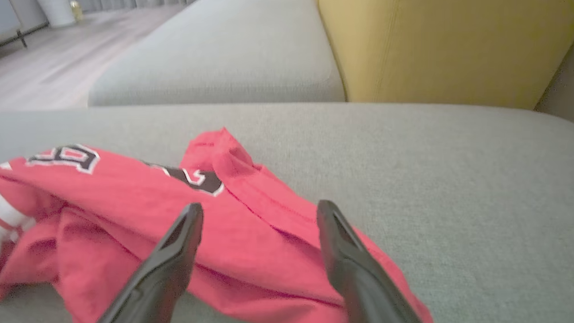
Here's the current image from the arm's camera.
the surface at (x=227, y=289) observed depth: 15.2 centimeters
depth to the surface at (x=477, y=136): 33.8 centimeters
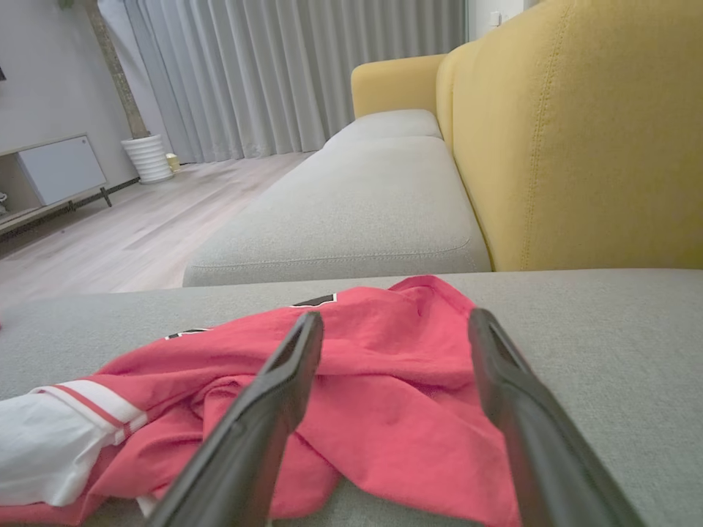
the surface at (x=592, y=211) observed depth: 45.2 centimeters
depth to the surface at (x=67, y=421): 21.4 centimeters
